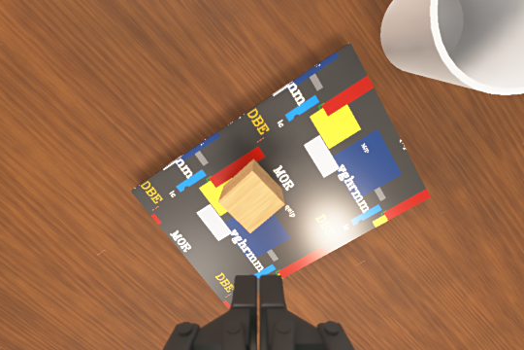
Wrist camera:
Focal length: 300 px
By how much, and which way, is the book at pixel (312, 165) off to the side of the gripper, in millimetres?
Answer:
right by 43
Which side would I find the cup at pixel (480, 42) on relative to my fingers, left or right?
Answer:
right
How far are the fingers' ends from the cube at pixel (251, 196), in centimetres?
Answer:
8.9
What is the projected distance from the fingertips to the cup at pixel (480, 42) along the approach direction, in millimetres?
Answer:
113
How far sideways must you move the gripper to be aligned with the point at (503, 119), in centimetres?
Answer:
right by 19.7
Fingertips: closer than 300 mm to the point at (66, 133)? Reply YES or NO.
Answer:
YES
